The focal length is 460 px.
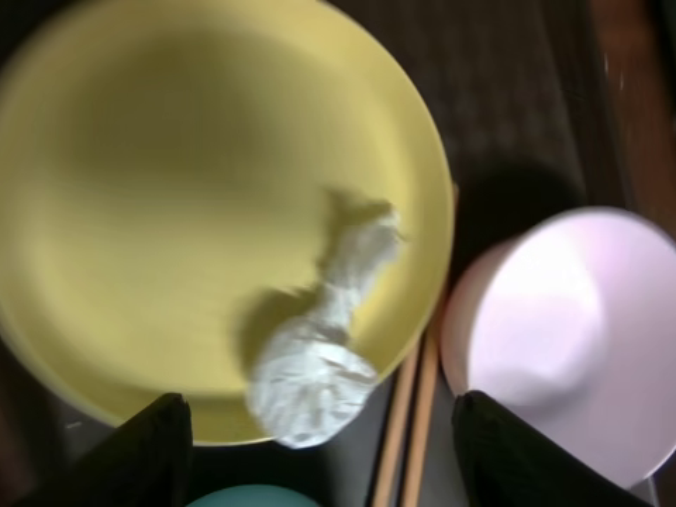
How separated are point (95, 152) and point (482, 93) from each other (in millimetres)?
183

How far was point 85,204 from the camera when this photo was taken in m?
0.18

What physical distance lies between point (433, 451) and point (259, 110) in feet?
0.59

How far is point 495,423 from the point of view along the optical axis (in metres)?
0.08

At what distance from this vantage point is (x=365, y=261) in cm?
21.1

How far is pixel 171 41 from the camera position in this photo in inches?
7.18

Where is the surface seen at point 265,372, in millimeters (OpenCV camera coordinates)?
(-29, 47, 178)

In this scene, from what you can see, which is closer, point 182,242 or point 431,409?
point 182,242

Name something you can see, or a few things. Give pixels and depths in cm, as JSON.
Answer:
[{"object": "white bowl", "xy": [583, 338], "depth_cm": 24.3}, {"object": "yellow plate", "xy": [147, 183], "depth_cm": 18.9}, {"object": "crumpled white tissue", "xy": [316, 358], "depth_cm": 17.8}]

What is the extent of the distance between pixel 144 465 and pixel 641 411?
22.9 centimetres

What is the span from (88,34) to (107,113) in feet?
0.10

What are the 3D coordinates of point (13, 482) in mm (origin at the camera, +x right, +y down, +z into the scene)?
(-131, 92, 177)

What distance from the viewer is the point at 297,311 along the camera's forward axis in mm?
206

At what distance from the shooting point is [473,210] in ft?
0.76

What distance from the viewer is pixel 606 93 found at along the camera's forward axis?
252 millimetres

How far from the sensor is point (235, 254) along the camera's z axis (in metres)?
0.20

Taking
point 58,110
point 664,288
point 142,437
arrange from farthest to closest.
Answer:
point 664,288 → point 58,110 → point 142,437

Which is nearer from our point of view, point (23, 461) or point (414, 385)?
point (23, 461)
